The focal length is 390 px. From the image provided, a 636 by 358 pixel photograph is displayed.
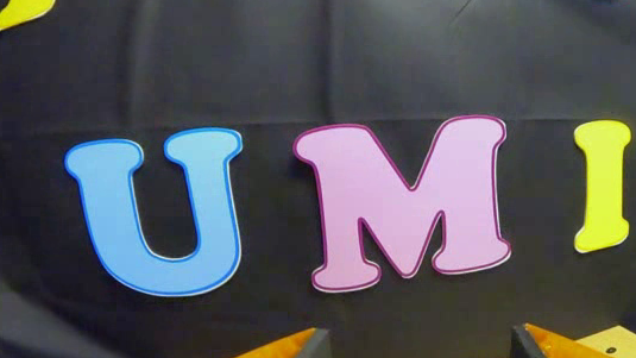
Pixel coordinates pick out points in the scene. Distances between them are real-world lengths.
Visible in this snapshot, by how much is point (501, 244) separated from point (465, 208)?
0.366 ft

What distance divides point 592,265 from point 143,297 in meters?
0.953

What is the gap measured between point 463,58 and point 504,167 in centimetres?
25.3

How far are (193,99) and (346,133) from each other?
0.934 ft

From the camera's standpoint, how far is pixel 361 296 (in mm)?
680

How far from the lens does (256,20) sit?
0.647m

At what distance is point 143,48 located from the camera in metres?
0.645

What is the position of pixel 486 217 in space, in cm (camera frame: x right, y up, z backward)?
(30.2, -8.2, -64.8)

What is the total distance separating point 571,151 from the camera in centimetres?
65.8

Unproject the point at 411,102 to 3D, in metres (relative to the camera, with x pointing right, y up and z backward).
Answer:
(0.165, 0.156, -0.667)

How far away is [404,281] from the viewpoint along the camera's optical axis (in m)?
0.676

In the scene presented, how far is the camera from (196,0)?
0.645m

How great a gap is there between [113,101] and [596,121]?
981 mm

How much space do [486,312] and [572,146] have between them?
42.8 cm

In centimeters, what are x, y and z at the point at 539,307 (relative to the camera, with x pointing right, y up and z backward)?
(44.2, -32.1, -67.2)

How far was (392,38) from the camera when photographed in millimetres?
659

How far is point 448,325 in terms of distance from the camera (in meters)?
0.677

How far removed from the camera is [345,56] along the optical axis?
0.658 metres
